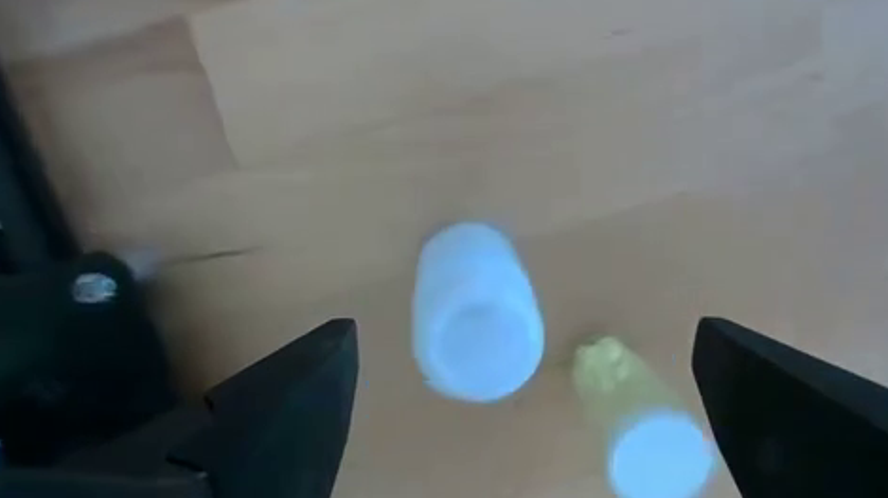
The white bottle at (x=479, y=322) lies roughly 4 cm from the fingertips.
